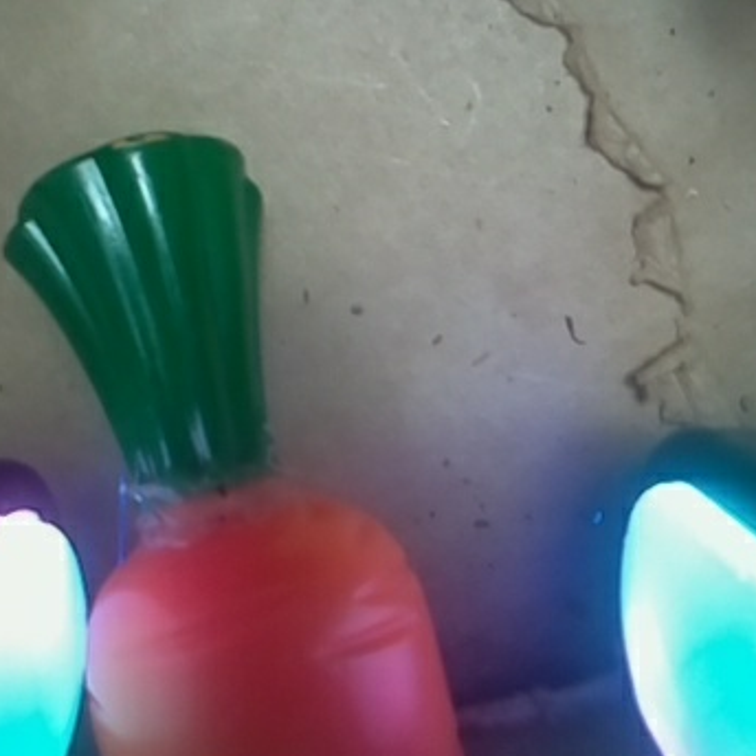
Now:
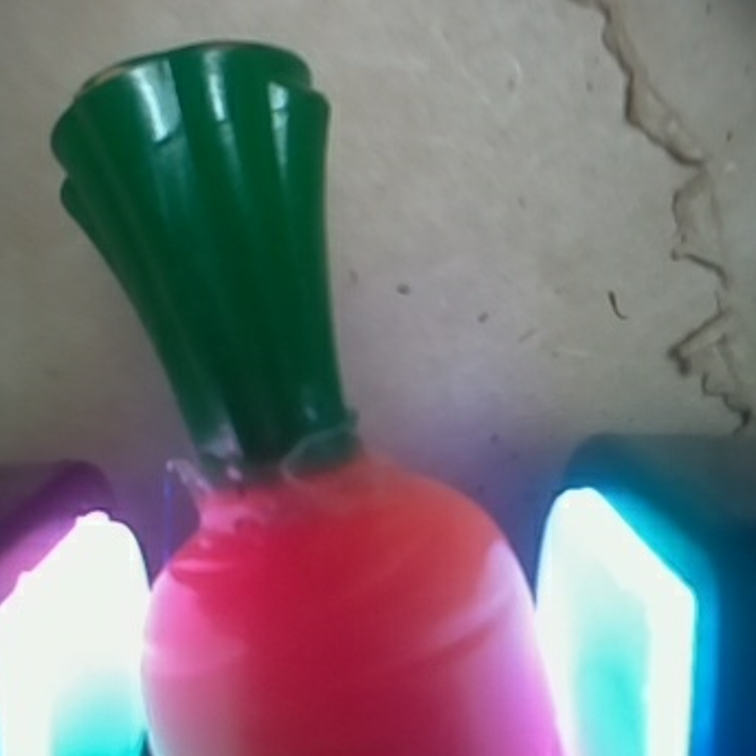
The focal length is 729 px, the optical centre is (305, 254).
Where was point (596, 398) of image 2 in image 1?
[553, 427]
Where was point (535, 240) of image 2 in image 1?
[492, 264]
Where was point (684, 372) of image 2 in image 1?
[641, 400]
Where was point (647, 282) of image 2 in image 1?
[605, 308]
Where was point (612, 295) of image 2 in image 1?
[569, 320]
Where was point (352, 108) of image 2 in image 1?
[309, 127]
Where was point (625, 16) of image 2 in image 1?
[587, 39]
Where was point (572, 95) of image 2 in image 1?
[531, 118]
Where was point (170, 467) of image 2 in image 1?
[119, 488]
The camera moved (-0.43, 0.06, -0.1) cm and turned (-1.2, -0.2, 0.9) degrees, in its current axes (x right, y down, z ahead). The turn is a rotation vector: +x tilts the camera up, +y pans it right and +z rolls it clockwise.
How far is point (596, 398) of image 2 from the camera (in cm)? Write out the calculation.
Same point in image 1: (553, 427)
Lens distortion: small
Without the rotation = (553, 427) rotated by (1.2, 0.2, -0.9) degrees = (557, 407)
Shift in x = 557 − 596 = -39 px
Pixels from centre = 557 − 305 = 252 px
Depth = (focal length × move right − pixels from centre × move ahead) / shift = (729 × (-0.43) − 252 × (-0.1)) / (-39) = (-313.47 − (-25.2)) / (-39) = -288.27 / (-39) = 7.4 cm
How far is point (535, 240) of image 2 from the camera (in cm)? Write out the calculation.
Same point in image 1: (492, 264)
Lens distortion: small
Without the rotation = (492, 264) rotated by (1.2, 0.2, -0.9) degrees = (495, 246)
Shift in x = 495 − 535 = -40 px
Pixels from centre = 495 − 305 = 190 px
Depth = (focal length × move right − pixels from centre × move ahead) / shift = (729 × (-0.43) − 190 × (-0.1)) / (-40) = (-313.47 − (-19)) / (-40) = -294.47 / (-40) = 7.4 cm
